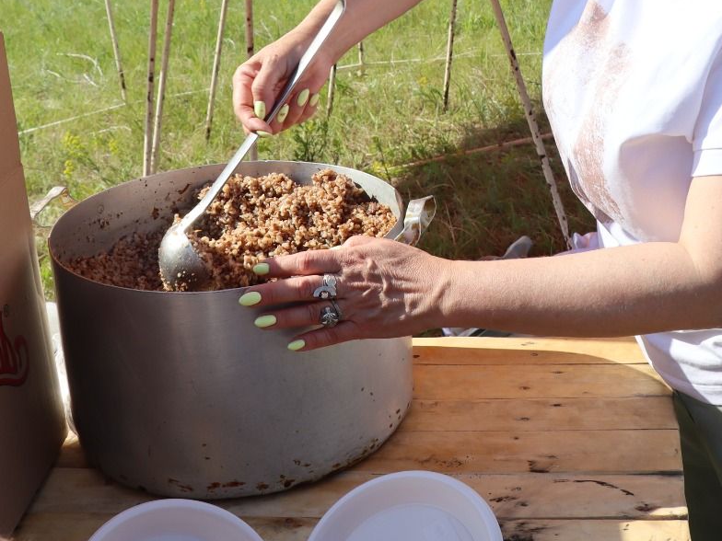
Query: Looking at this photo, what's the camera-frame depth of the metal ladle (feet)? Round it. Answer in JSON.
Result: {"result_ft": 6}
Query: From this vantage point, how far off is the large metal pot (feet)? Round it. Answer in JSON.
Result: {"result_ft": 5}
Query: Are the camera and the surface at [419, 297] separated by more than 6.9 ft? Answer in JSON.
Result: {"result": false}
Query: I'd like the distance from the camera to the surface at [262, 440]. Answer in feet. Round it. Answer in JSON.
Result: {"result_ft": 5}
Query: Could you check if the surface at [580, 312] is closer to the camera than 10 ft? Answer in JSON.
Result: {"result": true}
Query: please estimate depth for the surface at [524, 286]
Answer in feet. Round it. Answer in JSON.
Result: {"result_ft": 5}
